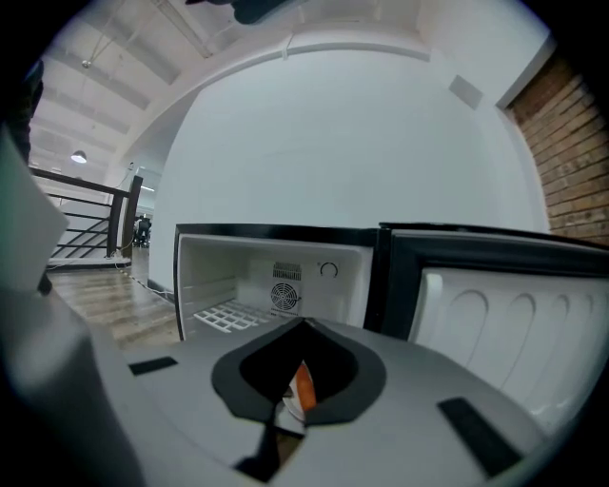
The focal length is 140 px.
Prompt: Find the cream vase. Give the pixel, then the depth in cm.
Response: no cream vase in this image

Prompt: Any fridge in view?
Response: yes

